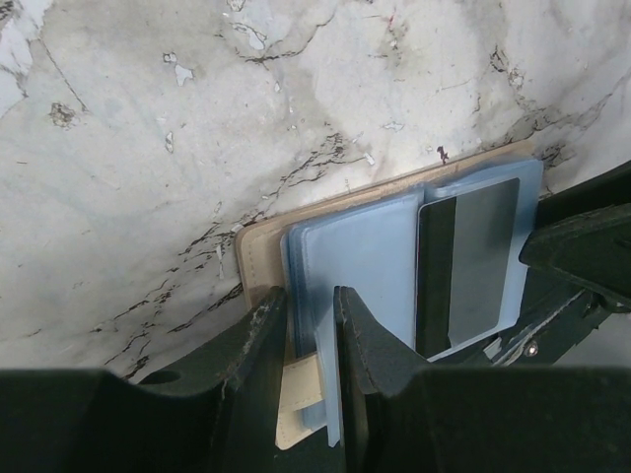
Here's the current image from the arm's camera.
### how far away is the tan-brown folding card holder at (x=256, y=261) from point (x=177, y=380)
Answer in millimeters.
Around 75 mm

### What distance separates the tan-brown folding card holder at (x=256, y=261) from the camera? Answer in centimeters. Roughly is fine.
Around 14 cm

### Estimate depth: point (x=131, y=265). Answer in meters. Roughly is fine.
Around 0.12 m

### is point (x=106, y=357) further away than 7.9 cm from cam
Yes

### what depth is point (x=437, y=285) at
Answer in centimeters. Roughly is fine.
Around 19 cm

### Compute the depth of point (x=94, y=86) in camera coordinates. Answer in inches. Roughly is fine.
Around 4 in

